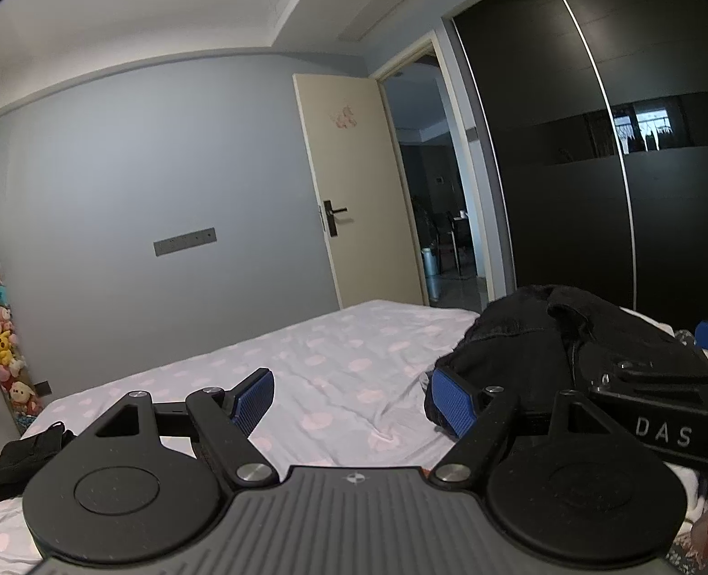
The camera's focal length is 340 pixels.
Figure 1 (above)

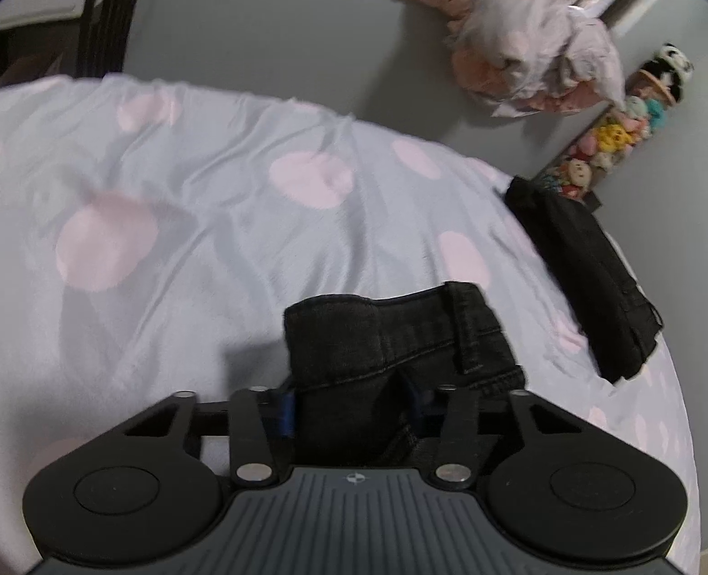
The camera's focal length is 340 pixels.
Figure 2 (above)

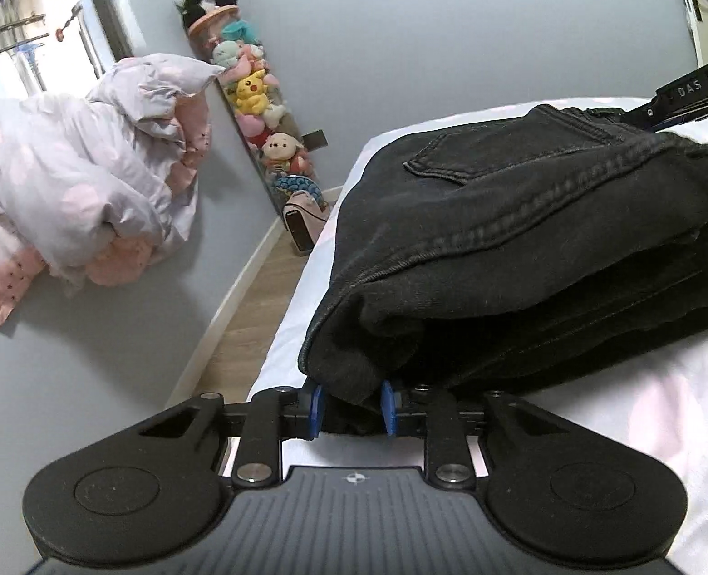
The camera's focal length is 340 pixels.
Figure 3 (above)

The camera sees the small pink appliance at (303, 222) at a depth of 134.6cm.
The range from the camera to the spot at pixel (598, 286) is 12.1cm.
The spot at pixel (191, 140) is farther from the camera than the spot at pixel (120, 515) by 98.2cm.
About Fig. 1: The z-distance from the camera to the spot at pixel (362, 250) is 222.7cm.
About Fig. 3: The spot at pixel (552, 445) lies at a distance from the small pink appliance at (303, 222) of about 133.9cm.
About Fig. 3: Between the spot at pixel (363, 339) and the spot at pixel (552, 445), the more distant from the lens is the spot at pixel (363, 339).
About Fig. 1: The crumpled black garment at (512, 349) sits 50.1cm from the camera.
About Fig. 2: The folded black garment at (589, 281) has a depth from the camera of 38.8cm.
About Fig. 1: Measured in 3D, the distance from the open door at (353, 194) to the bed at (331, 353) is 137.7cm.
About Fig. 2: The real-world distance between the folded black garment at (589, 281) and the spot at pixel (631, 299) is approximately 13.7cm.
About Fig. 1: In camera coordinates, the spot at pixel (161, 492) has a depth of 4.8cm.
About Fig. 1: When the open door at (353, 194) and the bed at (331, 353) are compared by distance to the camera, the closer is the bed.
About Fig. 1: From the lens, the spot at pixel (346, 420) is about 64.2cm away.
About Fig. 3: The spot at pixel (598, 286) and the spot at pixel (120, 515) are 17.7cm apart.
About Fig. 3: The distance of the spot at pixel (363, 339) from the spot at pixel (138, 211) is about 63.9cm.
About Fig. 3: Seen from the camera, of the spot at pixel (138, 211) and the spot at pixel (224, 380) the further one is the spot at pixel (224, 380).
